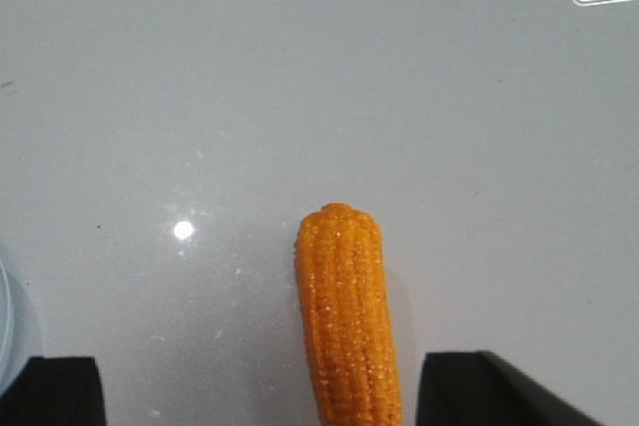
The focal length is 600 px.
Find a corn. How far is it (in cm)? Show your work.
Position in the image: (349, 342)
Edge pixels: (307, 351), (392, 341)
Size in pixels = √((392 − 307)² + (351 − 341)²) = 86 px
Actual size ≈ 4.0 cm
Distance from the camera = focal length × actual size / size in pixels = 600 × 4.0 / 86 = 27.9 cm
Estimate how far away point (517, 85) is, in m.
0.384
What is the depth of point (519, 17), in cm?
40.9
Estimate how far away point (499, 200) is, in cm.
34.8
